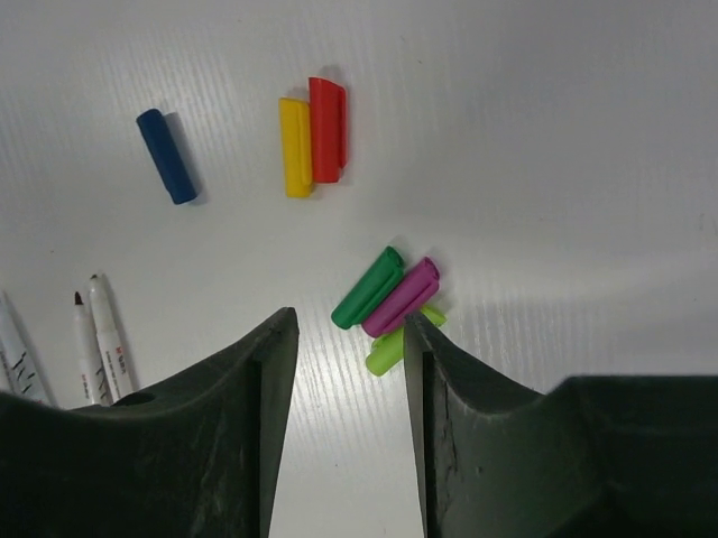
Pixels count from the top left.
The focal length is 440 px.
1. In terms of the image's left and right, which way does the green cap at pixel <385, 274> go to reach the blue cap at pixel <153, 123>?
Left.
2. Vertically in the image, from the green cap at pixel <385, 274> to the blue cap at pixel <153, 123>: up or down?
Up.
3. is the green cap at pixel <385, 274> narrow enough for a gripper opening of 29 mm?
Yes.
